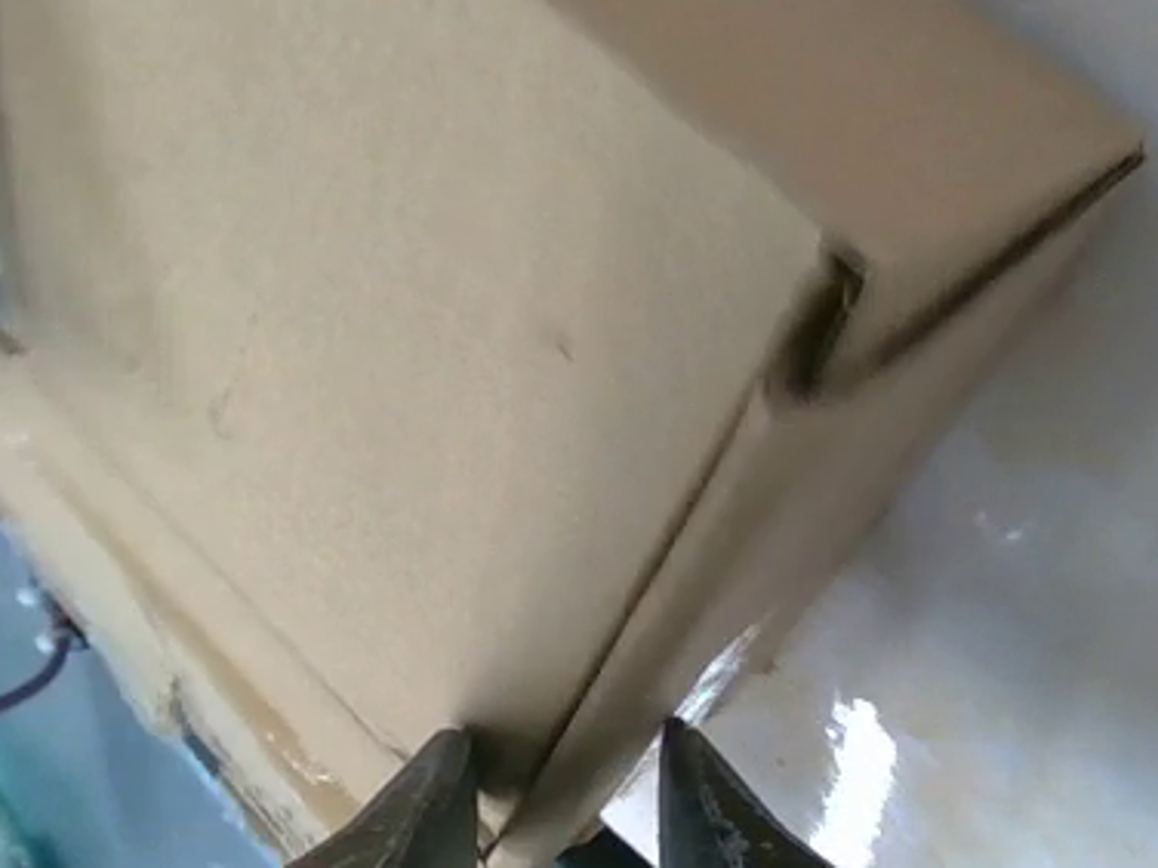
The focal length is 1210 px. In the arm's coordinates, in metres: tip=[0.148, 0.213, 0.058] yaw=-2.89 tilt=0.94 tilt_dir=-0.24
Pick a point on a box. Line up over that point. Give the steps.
Box: at (522, 229)
Where the gripper would land: (786, 647)
Gap right in the image ~ 0.013 m (as if seen from straight overhead; perspective puts the point's pixel left of the landing spot)
Gap up in the image ~ 0.066 m
Image right, in the arm's axes = (cos(yaw), sin(yaw)) = (cos(-2.89), sin(-2.89)) = (-0.969, -0.249)
Image up, in the arm's axes = (-sin(yaw), cos(yaw)) = (0.249, -0.969)
Move = gap right * image right + gap up * image up = 0.013 * (-0.969, -0.249) + 0.066 * (0.249, -0.969) = (0.004, -0.067) m
Goal = tip + move = (0.148, 0.213) + (0.004, -0.067) = (0.152, 0.146) m
Distance to move = sqrt(0.004**2 + (-0.067)**2) = 0.067 m
Already lined up (within 0.02 m)? 0.067 >= 0.02, so no
